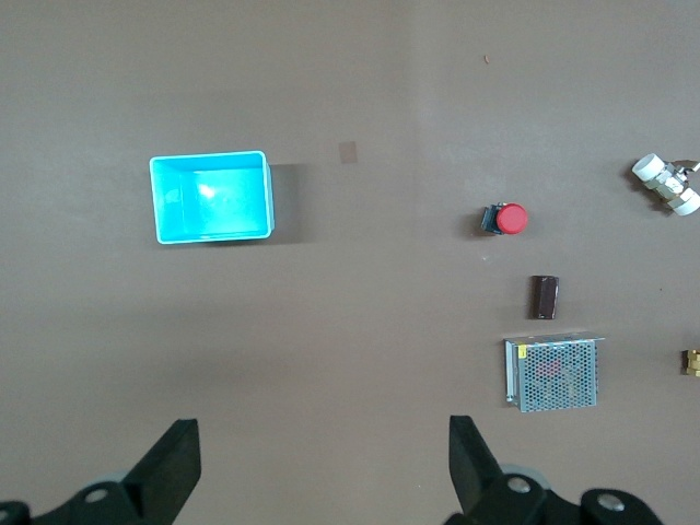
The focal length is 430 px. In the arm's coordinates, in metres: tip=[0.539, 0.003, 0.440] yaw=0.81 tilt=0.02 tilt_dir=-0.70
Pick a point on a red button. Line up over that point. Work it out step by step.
Red button: at (511, 218)
Spot straight below the gripper: (346, 278)
Error right in the picture ≈ 0.209 m
Error up in the picture ≈ 0.080 m
Picture right, in the arm's axes = (cos(yaw), sin(yaw)) = (cos(0.81), sin(0.81)) = (0.689, 0.724)
Picture up, in the arm's axes = (-sin(yaw), cos(yaw)) = (-0.724, 0.689)
Move = error right × picture right + error up × picture up = 0.209 × (0.689, 0.724) + 0.080 × (-0.724, 0.689) = (0.086, 0.206) m
Target = tip + move = (0.539, 0.003) + (0.086, 0.206) = (0.625, 0.209) m
Length of the move = √(0.086² + 0.206²) = 0.223 m
Lined up already (within 0.02 m)? 0.223 ≥ 0.02, so no
